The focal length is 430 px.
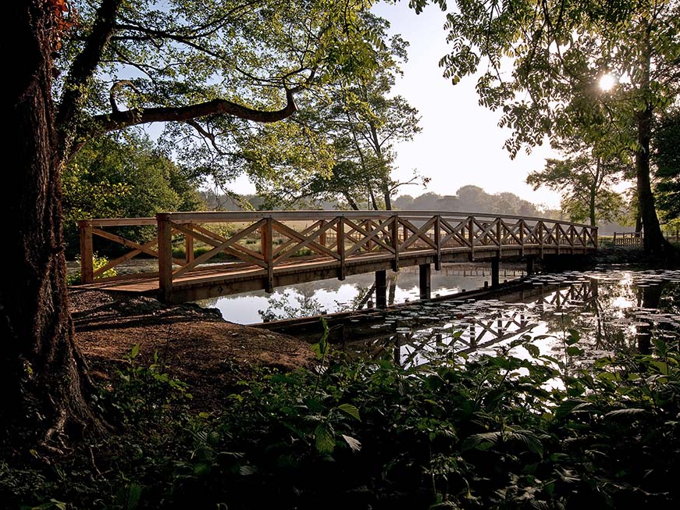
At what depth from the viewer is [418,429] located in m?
1.68

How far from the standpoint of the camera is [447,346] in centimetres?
235

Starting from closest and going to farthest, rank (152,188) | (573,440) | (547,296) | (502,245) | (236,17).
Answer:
(573,440) < (236,17) < (547,296) < (502,245) < (152,188)

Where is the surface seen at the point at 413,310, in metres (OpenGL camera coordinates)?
(1.51, -1.14, -8.90)

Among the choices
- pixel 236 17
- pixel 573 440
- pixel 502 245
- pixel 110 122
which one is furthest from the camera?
pixel 502 245

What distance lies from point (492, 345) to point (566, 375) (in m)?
4.12

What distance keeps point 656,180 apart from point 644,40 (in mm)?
26061

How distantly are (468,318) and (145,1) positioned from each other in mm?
7799

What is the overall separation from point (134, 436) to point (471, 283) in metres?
15.0

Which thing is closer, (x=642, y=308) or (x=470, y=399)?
(x=470, y=399)

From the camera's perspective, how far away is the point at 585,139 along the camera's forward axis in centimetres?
429

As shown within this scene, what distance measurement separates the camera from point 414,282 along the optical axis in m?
17.7

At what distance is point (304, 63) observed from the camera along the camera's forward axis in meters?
8.34

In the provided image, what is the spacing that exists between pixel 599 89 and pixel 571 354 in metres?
3.20

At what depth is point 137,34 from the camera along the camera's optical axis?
7.20 m

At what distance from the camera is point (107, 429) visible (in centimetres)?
235

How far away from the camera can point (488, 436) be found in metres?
1.49

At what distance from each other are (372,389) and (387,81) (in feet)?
57.9

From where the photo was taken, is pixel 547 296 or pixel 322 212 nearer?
pixel 322 212

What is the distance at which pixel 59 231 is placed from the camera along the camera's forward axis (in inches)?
95.2

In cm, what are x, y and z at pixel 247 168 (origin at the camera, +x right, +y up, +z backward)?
(-198, 187, -923)

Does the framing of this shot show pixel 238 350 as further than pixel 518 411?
Yes

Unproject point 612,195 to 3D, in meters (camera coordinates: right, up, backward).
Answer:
(16.13, 3.51, -25.80)
